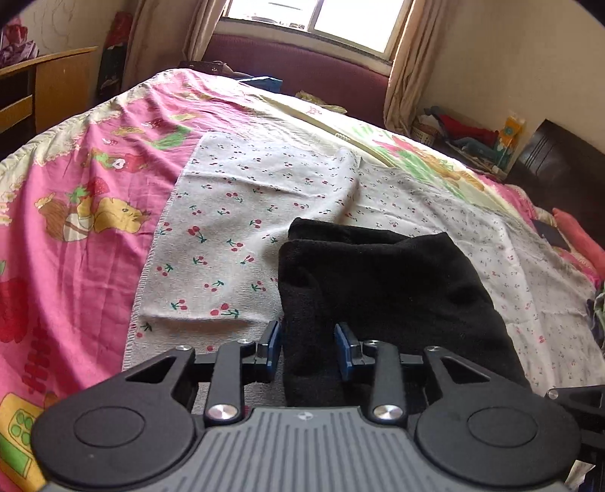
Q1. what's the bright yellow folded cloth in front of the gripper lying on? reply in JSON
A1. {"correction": "the folded cloth in front of the gripper is black, not yellow", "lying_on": "white cloth with a small red cherry print"}

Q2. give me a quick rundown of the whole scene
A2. A gripper is over a bed in a sunlit bedroom, facing a dark folded cloth that lies on a pale printed sheet. Under that is colorful bedding with cartoon pictures. A window with beige curtains is at the back, with assorted items piled along the far edges of the bed.

Q3. I'd like to know the distance between the pink cartoon bedsheet @ 76,211 and the cherry-print cloth @ 227,226. In centimetres, please.
A3. 15.8 centimetres

Q4. How far does the pink cartoon bedsheet @ 76,211 lie from the point of view of this shot, in centimetres?
A4. 20.3 centimetres

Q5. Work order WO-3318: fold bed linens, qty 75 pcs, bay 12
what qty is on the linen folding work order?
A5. The work order lists 75 pcs.

Q6. Is the point @ 303,75 less than 70 centimetres out from the lens? True or false?
A6. false

